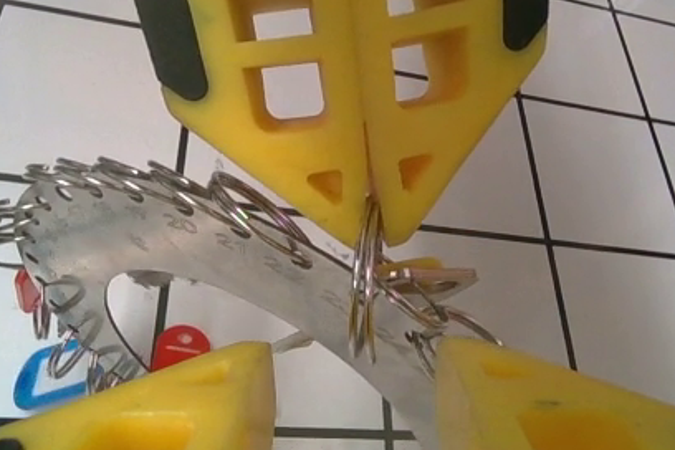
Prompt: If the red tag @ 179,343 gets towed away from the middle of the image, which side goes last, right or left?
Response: right

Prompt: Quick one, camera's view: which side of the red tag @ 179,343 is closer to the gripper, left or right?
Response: right

